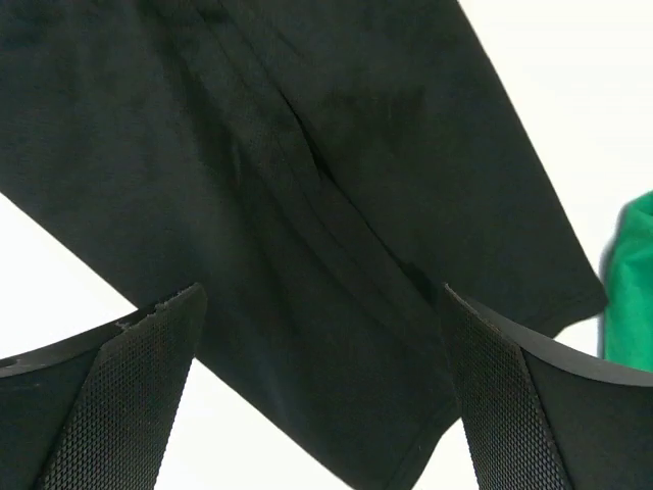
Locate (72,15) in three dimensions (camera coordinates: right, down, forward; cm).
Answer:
(-9.6, -8.3, 14.5)

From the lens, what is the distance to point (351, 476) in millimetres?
252

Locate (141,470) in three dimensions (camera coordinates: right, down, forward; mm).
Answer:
(-51, 59, 103)

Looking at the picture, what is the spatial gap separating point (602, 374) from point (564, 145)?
186 millimetres

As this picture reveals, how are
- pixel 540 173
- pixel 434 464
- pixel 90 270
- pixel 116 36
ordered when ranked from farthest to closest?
pixel 434 464, pixel 540 173, pixel 90 270, pixel 116 36

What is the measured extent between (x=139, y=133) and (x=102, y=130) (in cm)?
1.3

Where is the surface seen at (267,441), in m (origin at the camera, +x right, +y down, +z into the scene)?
(-0.039, 0.116, 0.231)

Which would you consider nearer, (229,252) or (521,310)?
(229,252)

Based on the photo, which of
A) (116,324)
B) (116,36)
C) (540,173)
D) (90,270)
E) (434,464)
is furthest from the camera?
(434,464)

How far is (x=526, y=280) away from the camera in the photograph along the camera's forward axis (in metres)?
0.235

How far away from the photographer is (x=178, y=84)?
0.529 feet

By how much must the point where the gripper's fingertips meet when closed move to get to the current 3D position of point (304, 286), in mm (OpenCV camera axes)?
(-10, 3, 55)

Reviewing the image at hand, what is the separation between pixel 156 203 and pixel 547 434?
0.164 m

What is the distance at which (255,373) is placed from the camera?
0.214m

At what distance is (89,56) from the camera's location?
150mm

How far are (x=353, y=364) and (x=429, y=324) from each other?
0.049m

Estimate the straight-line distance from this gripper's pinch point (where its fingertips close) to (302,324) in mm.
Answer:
67

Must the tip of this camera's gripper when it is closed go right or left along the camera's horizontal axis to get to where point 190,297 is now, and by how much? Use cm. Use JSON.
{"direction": "left", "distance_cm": 4.4}

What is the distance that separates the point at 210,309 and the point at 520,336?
0.146 metres

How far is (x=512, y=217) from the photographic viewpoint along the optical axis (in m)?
0.220

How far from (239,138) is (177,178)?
3.2 centimetres

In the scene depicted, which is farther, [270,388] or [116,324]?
[270,388]

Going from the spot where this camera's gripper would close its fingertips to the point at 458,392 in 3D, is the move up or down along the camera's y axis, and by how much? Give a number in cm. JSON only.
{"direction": "down", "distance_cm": 2.8}

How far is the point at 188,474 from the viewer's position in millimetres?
225

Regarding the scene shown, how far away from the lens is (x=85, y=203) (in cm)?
16.6

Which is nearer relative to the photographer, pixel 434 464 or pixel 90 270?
pixel 90 270

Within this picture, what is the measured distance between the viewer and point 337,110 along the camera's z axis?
179mm
